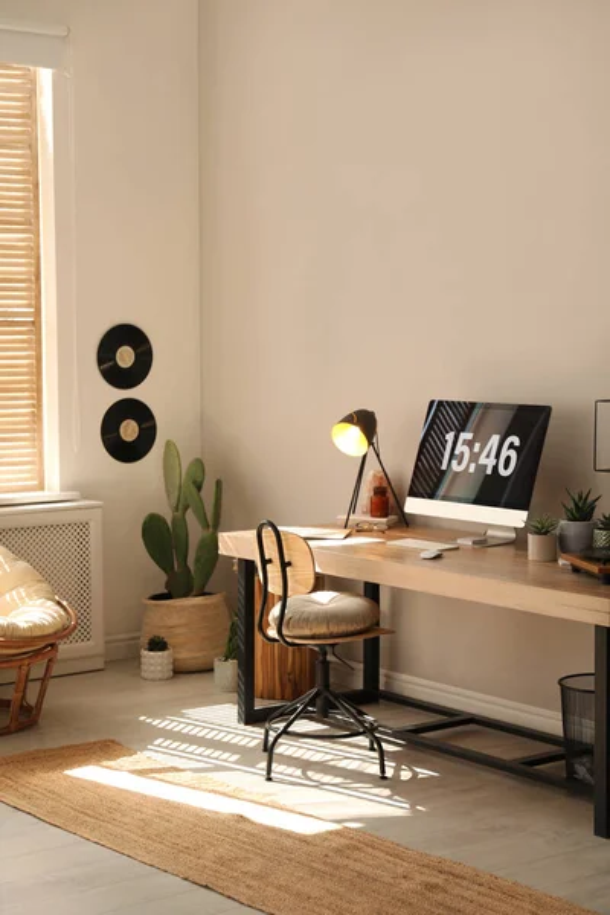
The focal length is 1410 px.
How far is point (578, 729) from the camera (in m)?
4.469
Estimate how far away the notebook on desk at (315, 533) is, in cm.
522.3
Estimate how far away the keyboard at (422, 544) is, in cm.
488.1
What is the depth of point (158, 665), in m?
6.051
